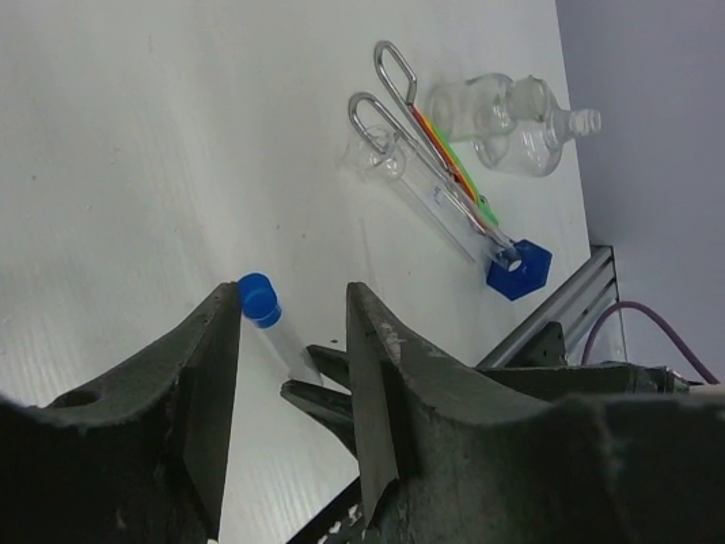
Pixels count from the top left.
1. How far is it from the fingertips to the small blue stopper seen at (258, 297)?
2.3 cm
